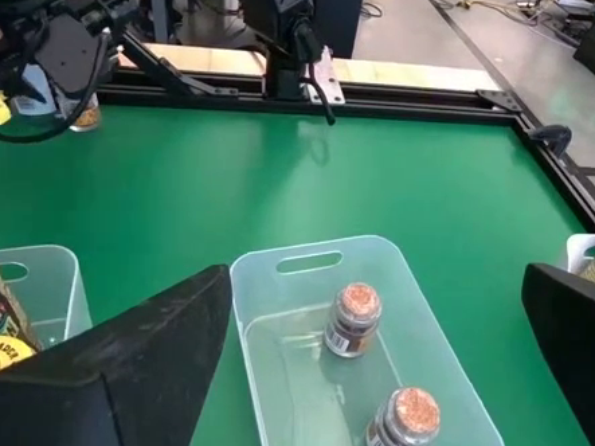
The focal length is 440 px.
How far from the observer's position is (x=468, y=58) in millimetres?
2973

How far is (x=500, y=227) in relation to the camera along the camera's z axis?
1.678 feet

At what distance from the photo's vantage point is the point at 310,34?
55.6 cm

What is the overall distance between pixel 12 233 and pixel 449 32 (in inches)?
137.76

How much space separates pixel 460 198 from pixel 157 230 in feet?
1.189

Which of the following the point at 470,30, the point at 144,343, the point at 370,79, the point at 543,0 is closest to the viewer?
the point at 144,343

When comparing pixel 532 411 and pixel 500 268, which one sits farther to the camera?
pixel 500 268

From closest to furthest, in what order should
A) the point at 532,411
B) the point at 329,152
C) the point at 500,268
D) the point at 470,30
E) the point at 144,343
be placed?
the point at 144,343
the point at 532,411
the point at 500,268
the point at 329,152
the point at 470,30

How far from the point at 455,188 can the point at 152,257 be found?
376mm

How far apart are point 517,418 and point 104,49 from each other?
470 mm

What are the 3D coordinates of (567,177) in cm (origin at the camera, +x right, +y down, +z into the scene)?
(37.2, -6.2, 57.0)

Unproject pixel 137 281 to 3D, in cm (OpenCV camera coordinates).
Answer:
(-14.6, 5.3, 41.4)

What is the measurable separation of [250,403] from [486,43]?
3.558 meters

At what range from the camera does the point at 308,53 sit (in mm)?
570

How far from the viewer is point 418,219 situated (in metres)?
0.508

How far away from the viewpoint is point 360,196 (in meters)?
0.527

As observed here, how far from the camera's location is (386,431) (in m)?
0.295

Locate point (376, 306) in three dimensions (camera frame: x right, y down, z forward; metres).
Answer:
(0.063, 0.066, 0.344)

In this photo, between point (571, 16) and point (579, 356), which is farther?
point (571, 16)

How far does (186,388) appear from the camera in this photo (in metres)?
0.076

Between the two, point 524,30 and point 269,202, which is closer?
point 269,202

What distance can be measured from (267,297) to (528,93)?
291.9 cm

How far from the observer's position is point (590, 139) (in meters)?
2.387
